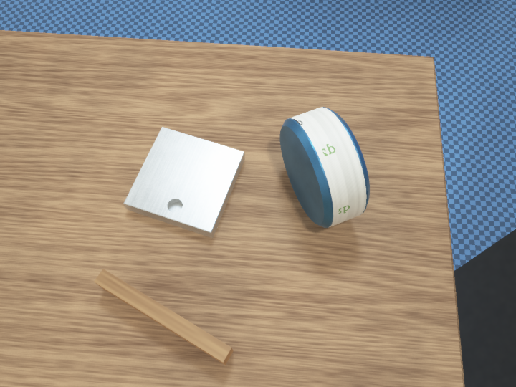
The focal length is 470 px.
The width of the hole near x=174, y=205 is 1.2 cm.
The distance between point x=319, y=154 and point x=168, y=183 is 13.2 cm.
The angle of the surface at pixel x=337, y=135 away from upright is 90 degrees.
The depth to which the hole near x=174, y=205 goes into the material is 0.7 cm.
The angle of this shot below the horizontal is 66 degrees.
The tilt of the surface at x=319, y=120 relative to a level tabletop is 24 degrees.
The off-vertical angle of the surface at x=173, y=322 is 90 degrees.
